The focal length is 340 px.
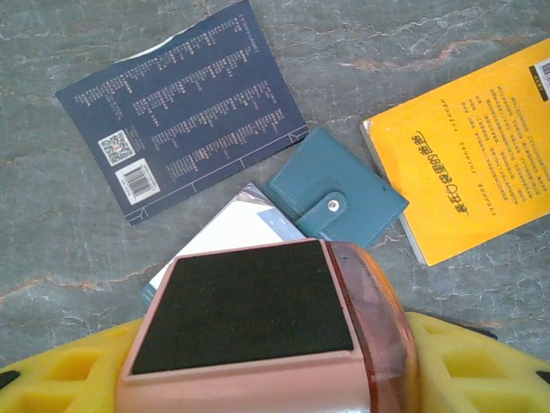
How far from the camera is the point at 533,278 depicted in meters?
0.32

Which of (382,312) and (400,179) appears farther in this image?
(400,179)

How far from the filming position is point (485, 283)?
1.036ft

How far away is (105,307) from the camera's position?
1.034 ft

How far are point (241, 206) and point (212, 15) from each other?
0.17 metres

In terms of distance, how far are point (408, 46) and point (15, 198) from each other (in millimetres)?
394

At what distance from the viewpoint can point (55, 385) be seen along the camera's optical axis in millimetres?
62

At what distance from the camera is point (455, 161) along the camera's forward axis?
0.982ft

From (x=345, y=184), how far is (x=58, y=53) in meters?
0.29

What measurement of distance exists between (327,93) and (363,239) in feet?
0.45

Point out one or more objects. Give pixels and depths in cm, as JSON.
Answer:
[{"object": "pale blue-grey book", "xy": [233, 233], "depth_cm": 29.6}, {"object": "dark blue book", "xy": [186, 108], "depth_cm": 30.0}, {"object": "little pink gadget", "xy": [258, 319], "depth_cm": 7.2}, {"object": "orange-yellow book", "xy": [481, 147], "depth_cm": 29.9}]

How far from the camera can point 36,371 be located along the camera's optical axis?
0.225 ft

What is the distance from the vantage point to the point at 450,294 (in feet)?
1.04

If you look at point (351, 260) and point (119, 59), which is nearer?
point (351, 260)

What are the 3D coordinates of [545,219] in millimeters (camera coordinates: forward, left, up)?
(315, -258, -12)

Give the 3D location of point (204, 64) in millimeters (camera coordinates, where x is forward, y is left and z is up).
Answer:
(296, 58, 126)

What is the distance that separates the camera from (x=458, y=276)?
31.6cm
